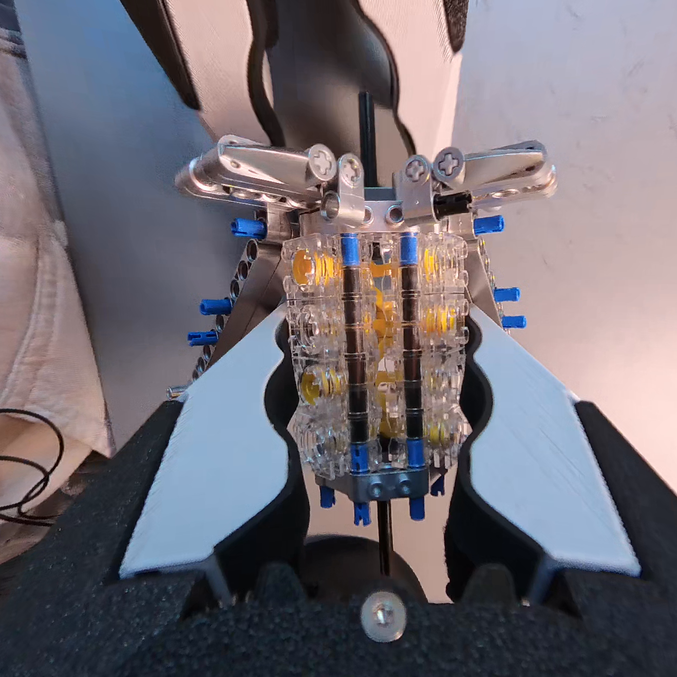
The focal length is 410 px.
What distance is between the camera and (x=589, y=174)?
0.641ft

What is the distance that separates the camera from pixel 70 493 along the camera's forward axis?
0.247 meters

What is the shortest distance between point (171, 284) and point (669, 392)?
264mm

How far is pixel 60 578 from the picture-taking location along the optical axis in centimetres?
6.3

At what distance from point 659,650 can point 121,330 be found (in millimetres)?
231

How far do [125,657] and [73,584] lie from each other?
0.015 metres

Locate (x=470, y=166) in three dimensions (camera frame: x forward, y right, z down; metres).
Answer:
(0.096, 0.032, -0.040)

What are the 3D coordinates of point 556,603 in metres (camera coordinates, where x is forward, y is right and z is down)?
(0.057, 0.033, 0.040)

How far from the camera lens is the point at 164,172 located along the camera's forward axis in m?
0.212

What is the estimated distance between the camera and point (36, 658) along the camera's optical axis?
55 millimetres

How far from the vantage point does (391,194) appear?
0.112 metres

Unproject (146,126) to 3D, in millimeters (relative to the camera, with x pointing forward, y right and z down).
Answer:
(211, -88, -100)

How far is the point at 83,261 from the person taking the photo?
0.719 ft

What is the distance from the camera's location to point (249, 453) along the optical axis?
8.1 cm

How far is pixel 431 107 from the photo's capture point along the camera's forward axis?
14.2cm
